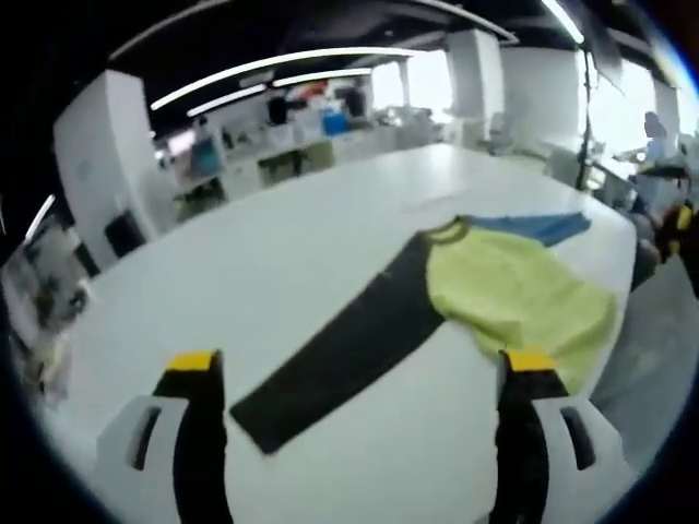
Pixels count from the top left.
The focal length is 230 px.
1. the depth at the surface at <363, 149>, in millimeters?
2330 millimeters
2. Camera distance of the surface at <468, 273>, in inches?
14.7 inches
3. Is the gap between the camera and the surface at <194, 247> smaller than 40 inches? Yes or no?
yes
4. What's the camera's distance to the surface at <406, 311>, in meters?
0.334 meters
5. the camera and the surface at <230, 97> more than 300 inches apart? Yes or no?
no
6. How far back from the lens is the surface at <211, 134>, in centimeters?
159.0 centimeters
